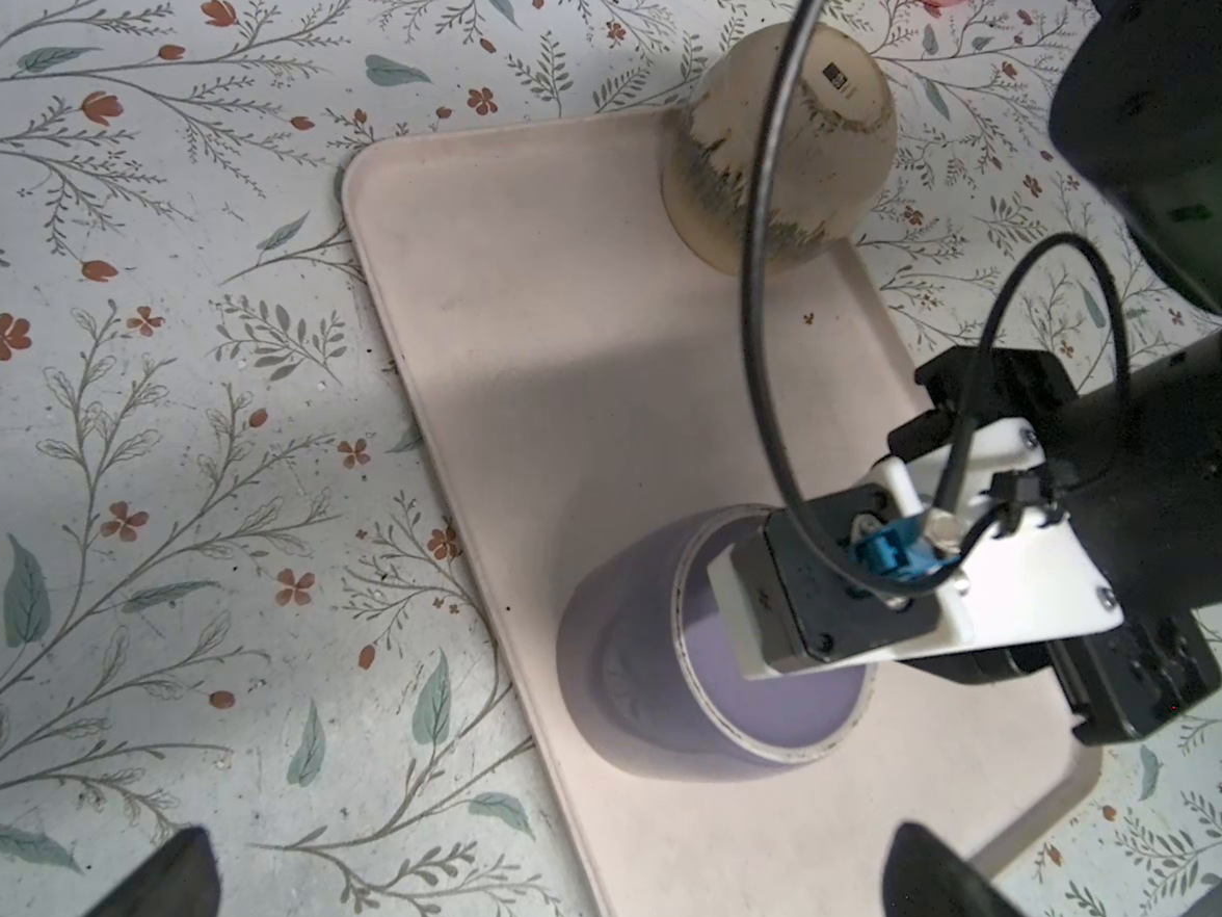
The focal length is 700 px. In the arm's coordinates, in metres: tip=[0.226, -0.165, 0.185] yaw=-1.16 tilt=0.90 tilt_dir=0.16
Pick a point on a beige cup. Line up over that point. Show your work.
Beige cup: pixel (835, 156)
Where the gripper would land: (401, 810)
Error right in the image ≈ 0.159 m
Error up in the image ≈ 0.244 m
Image right, in the arm's axes = (cos(yaw), sin(yaw)) = (cos(-1.16), sin(-1.16)) = (0.399, -0.917)
Image up, in the arm's axes = (-sin(yaw), cos(yaw)) = (0.917, 0.399)
Move = error right * image right + error up * image up = 0.159 * (0.399, -0.917) + 0.244 * (0.917, 0.399) = (0.287, -0.048) m
Goal = tip + move = (0.226, -0.165) + (0.287, -0.048) = (0.513, -0.213) m
Distance to move = sqrt(0.287^2 + (-0.048)^2) = 0.291 m
Lined up to begin with (within 0.02 m)? 0.291 >= 0.02, so no
